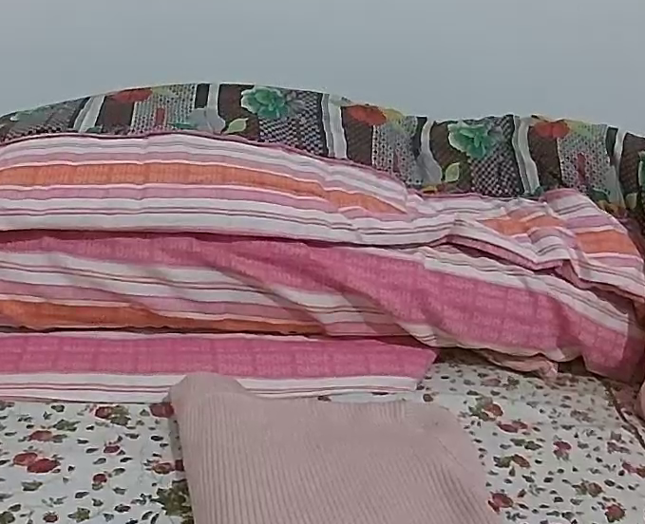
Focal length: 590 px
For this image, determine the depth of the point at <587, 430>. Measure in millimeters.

roughly 579 millimeters

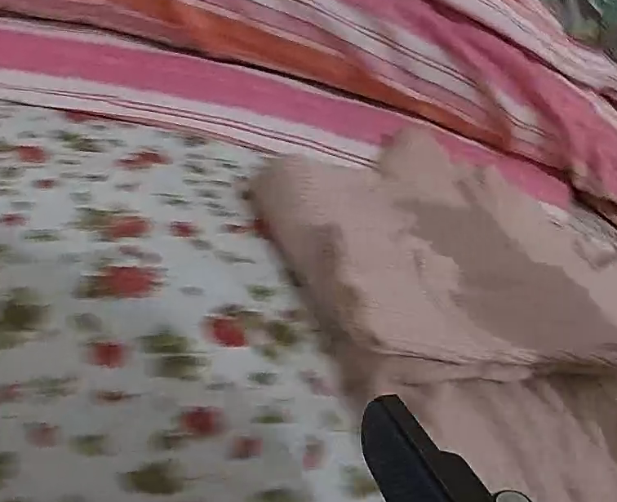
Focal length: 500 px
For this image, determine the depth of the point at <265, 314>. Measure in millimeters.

roughly 209 millimeters

